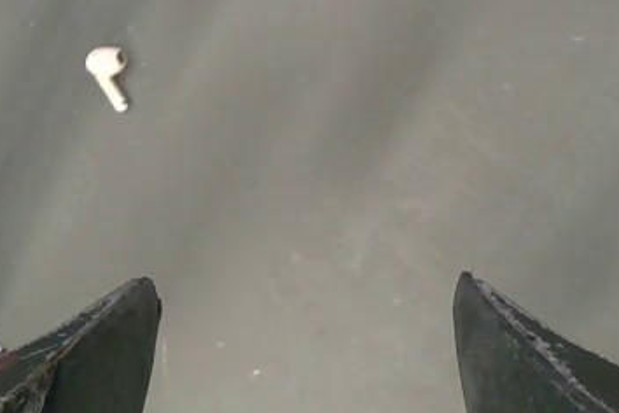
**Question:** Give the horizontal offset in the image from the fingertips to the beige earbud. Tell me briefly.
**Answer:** It's 0.101 meters left.

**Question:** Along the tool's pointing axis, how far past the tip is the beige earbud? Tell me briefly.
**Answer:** Roughly 0.182 meters.

